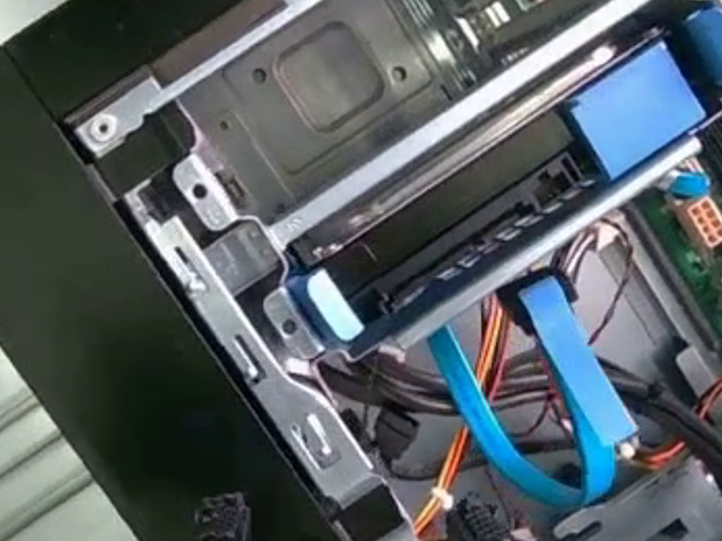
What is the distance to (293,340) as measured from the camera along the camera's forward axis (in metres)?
0.189

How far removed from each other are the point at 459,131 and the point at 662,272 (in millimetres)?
205

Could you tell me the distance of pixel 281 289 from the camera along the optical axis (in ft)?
0.615

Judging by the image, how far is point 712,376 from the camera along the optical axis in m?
0.372

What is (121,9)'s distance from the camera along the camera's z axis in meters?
0.159

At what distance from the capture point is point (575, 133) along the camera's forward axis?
19.6 cm

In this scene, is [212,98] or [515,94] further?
[212,98]

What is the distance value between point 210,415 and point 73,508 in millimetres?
213

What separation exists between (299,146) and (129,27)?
186 mm

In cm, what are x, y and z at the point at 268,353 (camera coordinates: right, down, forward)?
(-2.0, 1.8, 17.9)

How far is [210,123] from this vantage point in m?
0.337

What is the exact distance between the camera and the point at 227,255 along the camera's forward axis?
0.193 meters

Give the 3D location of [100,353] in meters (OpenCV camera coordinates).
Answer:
(-0.054, 0.017, 0.169)

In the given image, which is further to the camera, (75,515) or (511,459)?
(75,515)

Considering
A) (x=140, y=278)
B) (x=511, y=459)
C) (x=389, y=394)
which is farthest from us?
(x=389, y=394)

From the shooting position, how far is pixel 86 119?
16.7cm

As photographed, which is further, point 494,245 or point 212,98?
point 212,98

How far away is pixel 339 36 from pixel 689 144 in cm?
17.4

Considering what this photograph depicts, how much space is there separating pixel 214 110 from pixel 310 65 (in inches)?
1.75

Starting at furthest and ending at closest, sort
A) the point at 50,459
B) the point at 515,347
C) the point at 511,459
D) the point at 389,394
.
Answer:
1. the point at 50,459
2. the point at 515,347
3. the point at 389,394
4. the point at 511,459

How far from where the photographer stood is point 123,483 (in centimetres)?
17.3

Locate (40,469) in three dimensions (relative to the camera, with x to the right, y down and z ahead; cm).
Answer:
(-13.8, 8.6, 34.7)

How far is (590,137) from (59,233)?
12.1 cm
